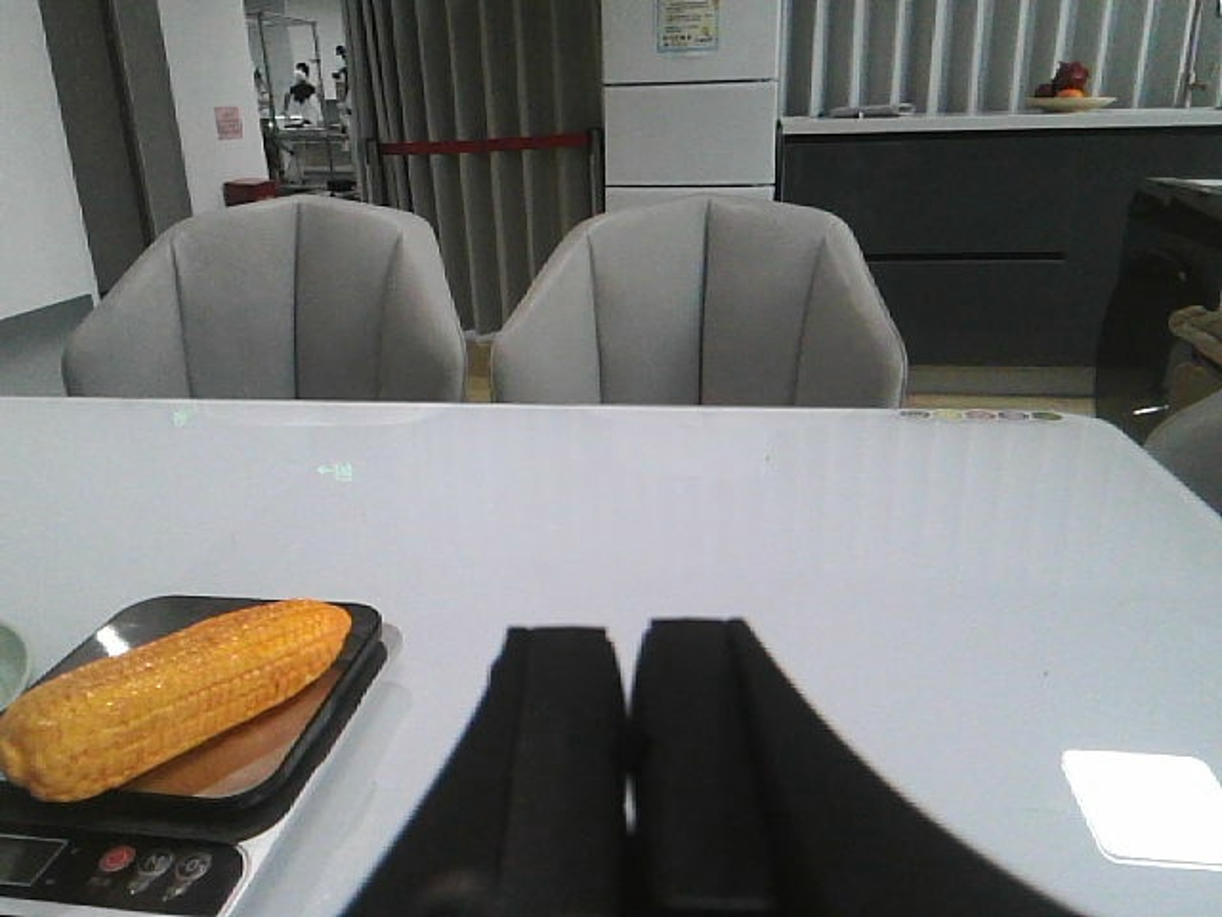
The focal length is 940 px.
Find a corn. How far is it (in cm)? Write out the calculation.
Location: (96, 726)
Edges: (154, 642), (195, 743)
Size in the image = √((195 − 154)² + (743 − 642)²) = 109 px
True size ≈ 4.3 cm
Distance from the camera = focal length × true size ÷ size in the image = 940 × 4.3 ÷ 109 = 37.1 cm
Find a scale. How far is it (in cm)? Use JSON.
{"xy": [176, 841], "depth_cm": 34.6}
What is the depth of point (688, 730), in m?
0.100
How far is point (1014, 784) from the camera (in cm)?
39.9
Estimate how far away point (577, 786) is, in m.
0.088
